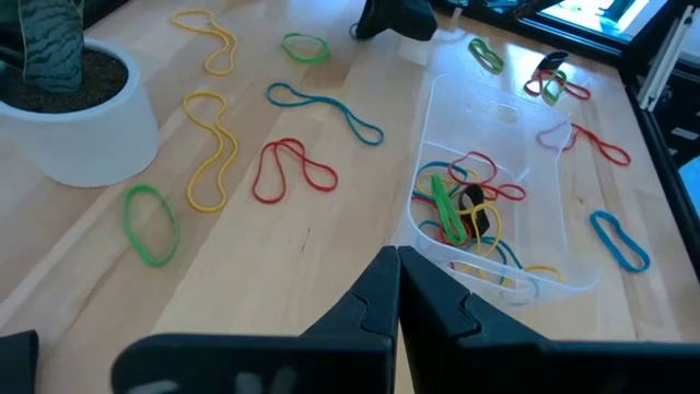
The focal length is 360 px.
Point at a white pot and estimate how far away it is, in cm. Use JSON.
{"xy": [91, 146], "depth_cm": 25.4}
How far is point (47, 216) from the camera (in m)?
0.264
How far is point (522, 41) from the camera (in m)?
0.593
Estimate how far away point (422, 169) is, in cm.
37.0
